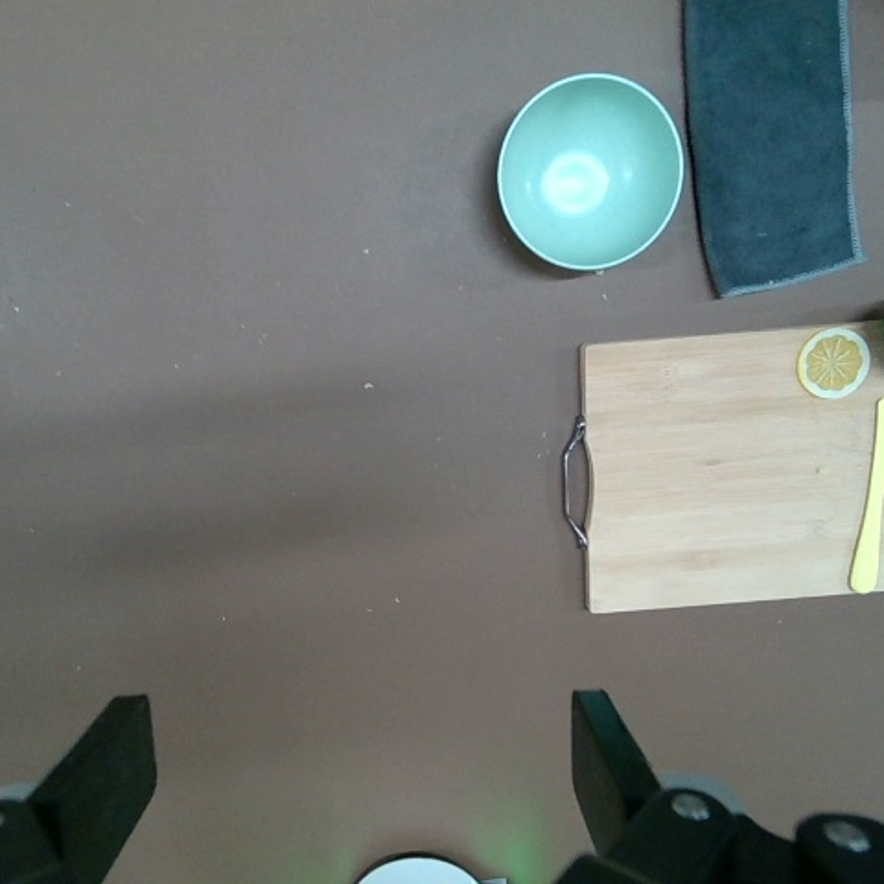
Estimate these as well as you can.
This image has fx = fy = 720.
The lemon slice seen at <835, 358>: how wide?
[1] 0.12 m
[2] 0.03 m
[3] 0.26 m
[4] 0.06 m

4

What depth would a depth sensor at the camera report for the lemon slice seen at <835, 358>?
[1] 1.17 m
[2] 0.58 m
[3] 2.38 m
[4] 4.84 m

2

